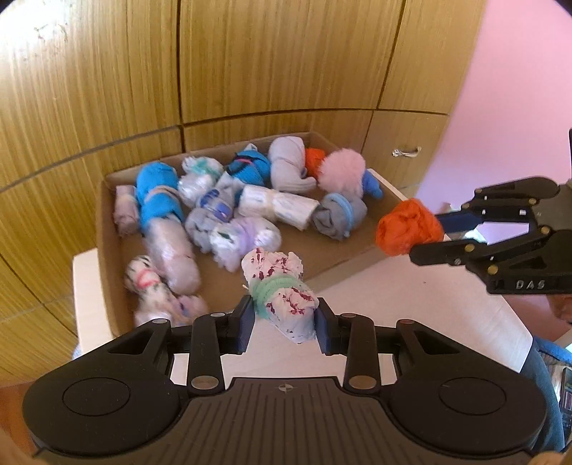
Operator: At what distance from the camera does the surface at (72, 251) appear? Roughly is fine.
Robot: Roughly 30 centimetres
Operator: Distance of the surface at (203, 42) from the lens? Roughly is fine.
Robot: Roughly 22 centimetres
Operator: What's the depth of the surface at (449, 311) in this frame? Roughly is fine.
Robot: Roughly 25 centimetres
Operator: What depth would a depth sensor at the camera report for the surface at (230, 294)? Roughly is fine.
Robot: Roughly 24 centimetres
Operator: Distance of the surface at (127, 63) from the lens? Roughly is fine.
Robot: Roughly 19 centimetres
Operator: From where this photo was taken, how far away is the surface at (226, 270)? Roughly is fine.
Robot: Roughly 25 centimetres
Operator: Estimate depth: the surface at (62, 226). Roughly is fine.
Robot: Roughly 27 centimetres
